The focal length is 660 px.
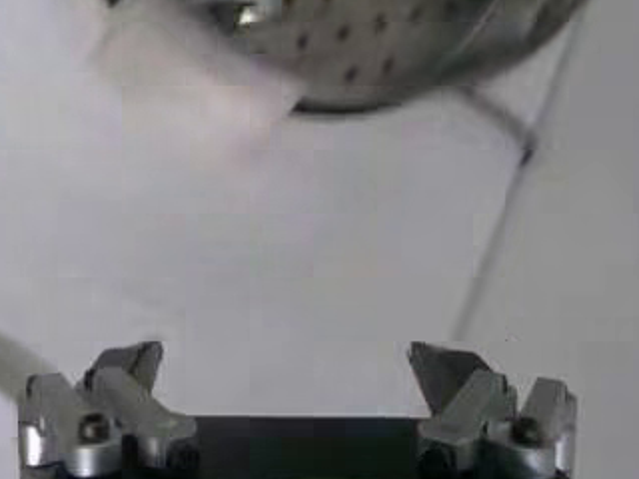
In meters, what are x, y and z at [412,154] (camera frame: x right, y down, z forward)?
(0.075, -0.070, 0.552)

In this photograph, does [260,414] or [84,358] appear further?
[260,414]

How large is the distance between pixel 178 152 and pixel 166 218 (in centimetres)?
4.8

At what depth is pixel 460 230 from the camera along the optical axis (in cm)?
57.6

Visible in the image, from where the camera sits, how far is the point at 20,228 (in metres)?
0.424

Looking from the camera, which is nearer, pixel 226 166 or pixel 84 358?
pixel 84 358

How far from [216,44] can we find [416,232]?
0.322 metres

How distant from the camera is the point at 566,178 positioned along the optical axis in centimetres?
61.3

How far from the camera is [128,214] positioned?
45.4 centimetres

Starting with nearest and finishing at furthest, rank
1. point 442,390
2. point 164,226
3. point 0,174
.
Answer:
point 442,390 < point 0,174 < point 164,226

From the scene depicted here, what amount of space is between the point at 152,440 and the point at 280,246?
1.184ft

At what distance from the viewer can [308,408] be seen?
0.523 meters

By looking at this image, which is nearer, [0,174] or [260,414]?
[0,174]

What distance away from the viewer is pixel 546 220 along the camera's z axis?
60.7 centimetres

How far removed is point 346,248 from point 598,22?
32.9 centimetres

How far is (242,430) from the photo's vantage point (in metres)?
0.166

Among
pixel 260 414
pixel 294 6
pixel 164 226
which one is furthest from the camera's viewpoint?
pixel 260 414

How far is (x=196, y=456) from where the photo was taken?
15.2cm

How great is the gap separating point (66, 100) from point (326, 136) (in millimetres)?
197

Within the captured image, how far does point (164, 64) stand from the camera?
0.872 feet

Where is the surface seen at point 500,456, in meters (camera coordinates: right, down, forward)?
(0.041, 0.050, 0.161)

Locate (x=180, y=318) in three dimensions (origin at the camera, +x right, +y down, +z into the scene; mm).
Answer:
(-101, 57, 475)

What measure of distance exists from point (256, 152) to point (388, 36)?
15.9 cm
